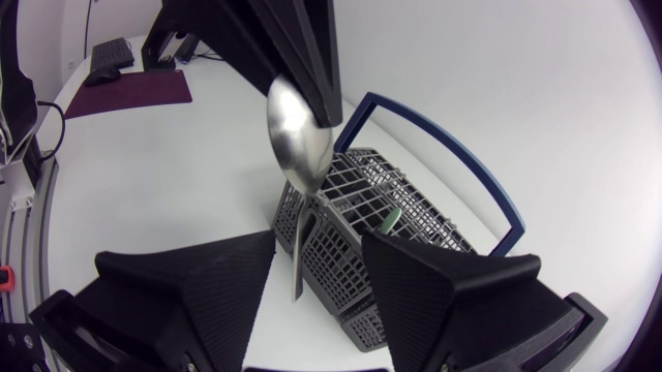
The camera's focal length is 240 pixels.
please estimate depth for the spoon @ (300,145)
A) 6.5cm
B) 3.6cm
A
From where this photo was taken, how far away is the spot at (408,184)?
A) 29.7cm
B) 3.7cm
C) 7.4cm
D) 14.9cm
A
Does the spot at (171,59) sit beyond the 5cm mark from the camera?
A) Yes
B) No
A
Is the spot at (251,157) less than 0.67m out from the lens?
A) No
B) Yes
B
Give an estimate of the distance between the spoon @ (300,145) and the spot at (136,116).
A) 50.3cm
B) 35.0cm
A
